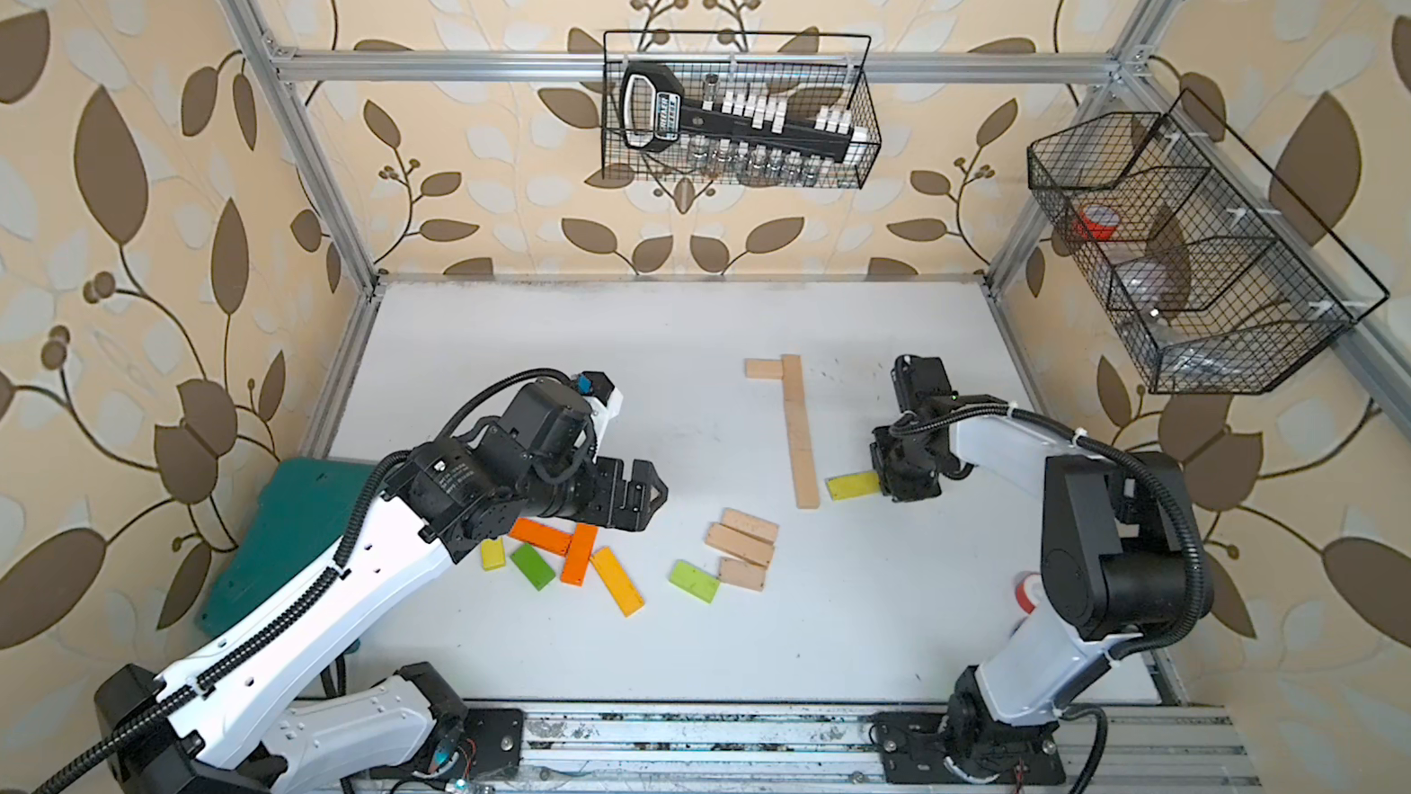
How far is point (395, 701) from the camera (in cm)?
61.8
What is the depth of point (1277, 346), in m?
0.773
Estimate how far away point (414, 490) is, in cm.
48.9
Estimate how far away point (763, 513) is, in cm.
93.4
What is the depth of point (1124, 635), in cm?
51.1
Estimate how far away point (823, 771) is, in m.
0.741
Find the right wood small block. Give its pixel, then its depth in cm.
(757, 370), 109.2 cm
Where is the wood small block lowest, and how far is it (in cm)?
(734, 572), 87.8 cm
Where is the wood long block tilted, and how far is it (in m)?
(794, 393), 1.063 m
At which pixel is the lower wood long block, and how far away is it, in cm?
(732, 541), 90.4 cm
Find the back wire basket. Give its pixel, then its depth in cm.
(725, 109), 84.7 cm
